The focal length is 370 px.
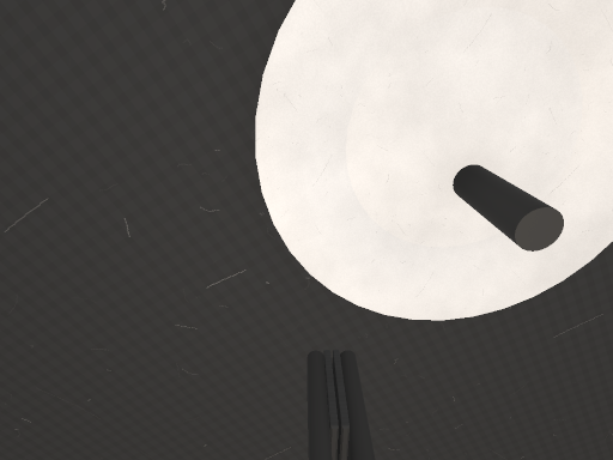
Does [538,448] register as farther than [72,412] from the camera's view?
Yes

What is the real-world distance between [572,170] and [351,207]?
0.128m

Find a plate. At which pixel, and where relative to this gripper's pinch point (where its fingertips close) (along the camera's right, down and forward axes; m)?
(422, 117), offset (0.053, -0.107, 0.071)

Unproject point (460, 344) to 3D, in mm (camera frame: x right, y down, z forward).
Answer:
(113, 84, 271)

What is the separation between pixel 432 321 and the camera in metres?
0.260

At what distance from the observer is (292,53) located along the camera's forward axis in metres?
0.169

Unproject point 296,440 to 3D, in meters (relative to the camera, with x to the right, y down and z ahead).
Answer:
(-0.009, 0.177, 0.309)

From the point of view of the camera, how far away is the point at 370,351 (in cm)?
27.0

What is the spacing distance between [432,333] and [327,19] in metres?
0.213

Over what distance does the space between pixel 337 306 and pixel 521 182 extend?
0.446 ft

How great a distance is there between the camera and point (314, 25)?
0.542 feet

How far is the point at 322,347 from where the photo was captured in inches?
10.47

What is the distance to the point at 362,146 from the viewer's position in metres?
0.200

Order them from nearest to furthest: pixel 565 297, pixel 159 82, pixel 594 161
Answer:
pixel 159 82 → pixel 594 161 → pixel 565 297

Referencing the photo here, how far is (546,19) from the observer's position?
0.580 ft

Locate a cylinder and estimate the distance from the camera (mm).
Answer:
(509,207), 160 mm

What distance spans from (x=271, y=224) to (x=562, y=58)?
176 millimetres

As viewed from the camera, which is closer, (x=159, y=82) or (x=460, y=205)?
(x=159, y=82)

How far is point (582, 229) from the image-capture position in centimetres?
21.9
